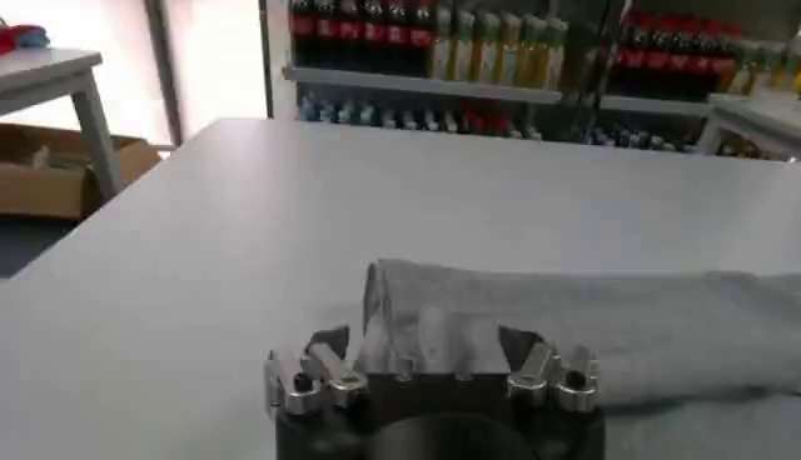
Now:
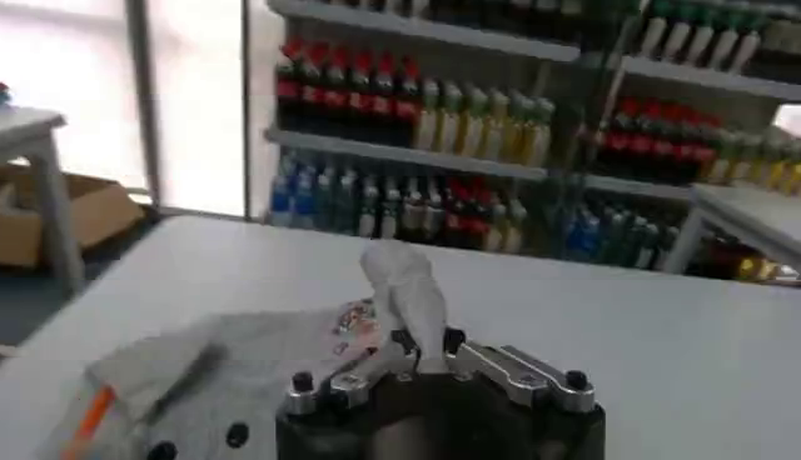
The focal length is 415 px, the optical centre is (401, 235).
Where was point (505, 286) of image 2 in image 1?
[526, 161]
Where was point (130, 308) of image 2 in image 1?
[205, 172]
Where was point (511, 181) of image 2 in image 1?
[525, 110]
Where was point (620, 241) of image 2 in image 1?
hidden
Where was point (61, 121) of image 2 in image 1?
[100, 60]
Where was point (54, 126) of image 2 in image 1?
[94, 65]
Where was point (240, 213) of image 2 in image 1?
hidden
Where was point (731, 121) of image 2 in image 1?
[753, 31]
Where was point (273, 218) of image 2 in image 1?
hidden
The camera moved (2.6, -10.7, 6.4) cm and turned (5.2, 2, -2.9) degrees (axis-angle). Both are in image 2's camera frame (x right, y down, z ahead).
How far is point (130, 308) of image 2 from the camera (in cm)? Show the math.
Match in image 1: (205, 172)
Lens distortion: small
With the camera's turn undone = (205, 172) rotated by (-5.2, -2, 2.9) degrees = (192, 199)
Disparity in y = 199 - 308 = -109 px
Pixels from centre = 199 - 235 = -36 px
Depth = (focal length * move down - pixels from centre * move ahead) / disparity = (415 * (-10.7) - (-36) * 6.4) / (-109) = (-4440.5 - (-230.4)) / (-109) = -4210.1 / (-109) = 38.6 cm
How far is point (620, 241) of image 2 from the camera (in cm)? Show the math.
Match in image 1: hidden, so can't triangulate
Depth by eye ~ 144.3 cm
